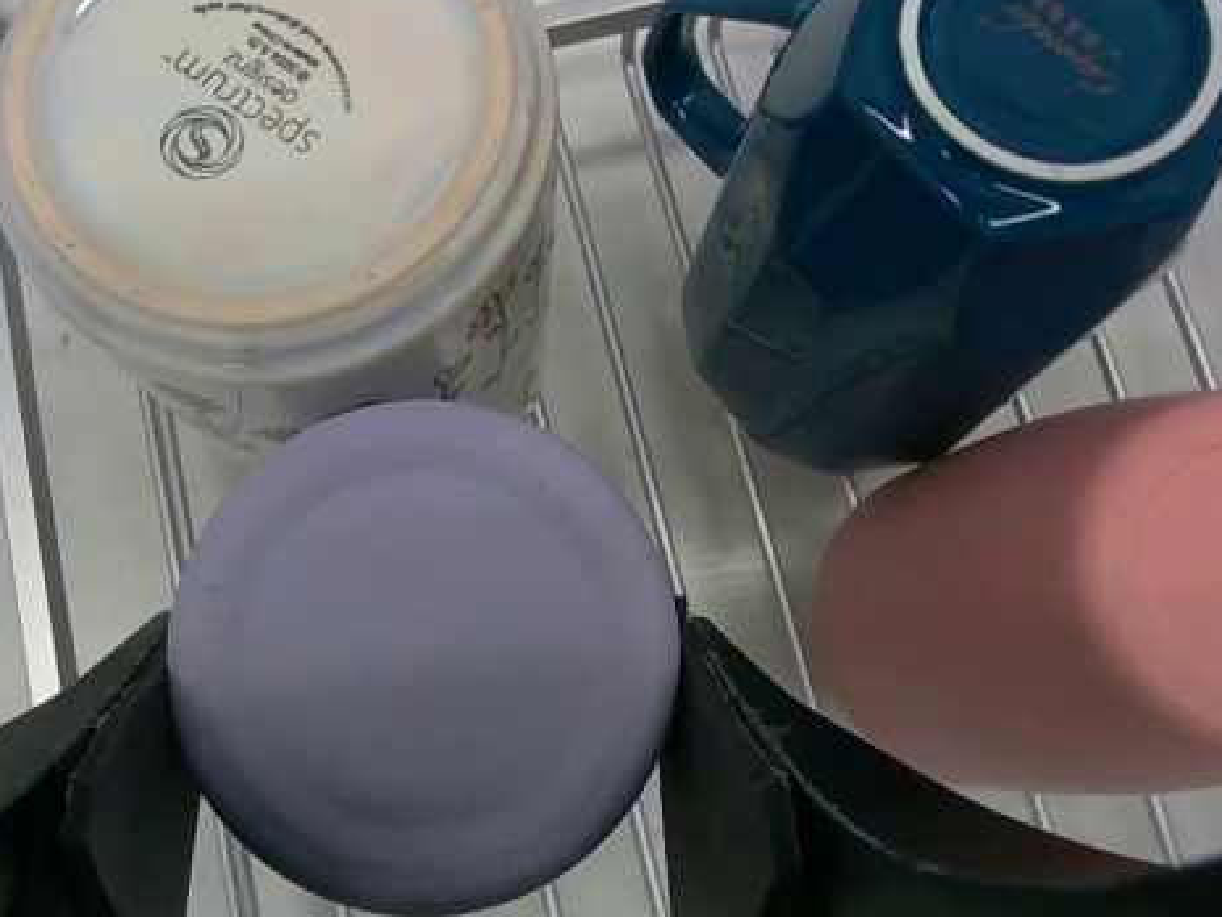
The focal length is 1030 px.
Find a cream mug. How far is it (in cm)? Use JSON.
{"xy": [274, 103], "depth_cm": 14.7}
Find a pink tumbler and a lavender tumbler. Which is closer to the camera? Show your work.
Pink tumbler: pixel (1068, 608), depth: about 14.5 cm
Lavender tumbler: pixel (427, 642), depth: about 11.4 cm
Comparison: 11.4 < 14.5
Answer: lavender tumbler
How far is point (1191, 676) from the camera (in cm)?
13.7
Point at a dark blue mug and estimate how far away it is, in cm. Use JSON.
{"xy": [981, 148], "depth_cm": 14.5}
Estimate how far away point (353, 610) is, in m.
0.115
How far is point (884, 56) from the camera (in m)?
0.151
